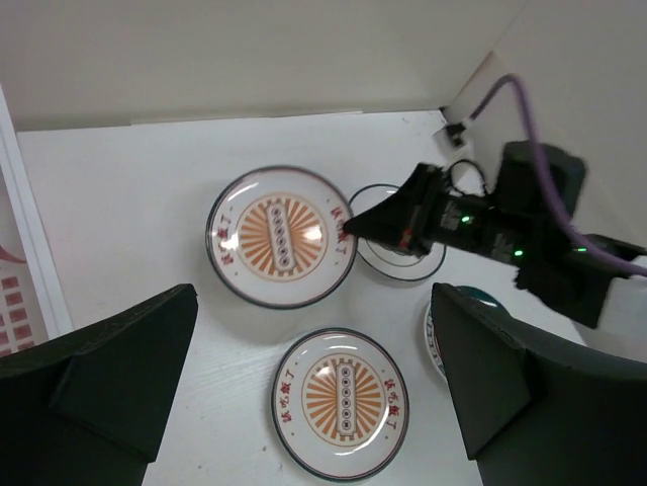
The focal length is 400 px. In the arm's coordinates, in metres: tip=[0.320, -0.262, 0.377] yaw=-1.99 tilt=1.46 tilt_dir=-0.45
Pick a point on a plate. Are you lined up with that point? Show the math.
Plate: at (340, 399)
Going straight down, the gripper lands at: (219, 428)
Offset right in the picture ≈ 0.141 m
Offset up in the picture ≈ 0.039 m
Picture right, in the arm's axes = (cos(yaw), sin(yaw)) = (cos(-1.99), sin(-1.99)) = (-0.407, -0.913)
Picture up, in the arm's axes = (-sin(yaw), cos(yaw)) = (0.913, -0.407)
Move = offset right × picture right + offset up × picture up = 0.141 × (-0.407, -0.913) + 0.039 × (0.913, -0.407) = (-0.022, -0.145) m
New position = tip + move = (0.320, -0.262) + (-0.022, -0.145) = (0.298, -0.407) m
Distance to move = √((-0.022)² + (-0.145)²) = 0.147 m
Lined up (within 0.02 m)? 0.147 ≥ 0.02, so no
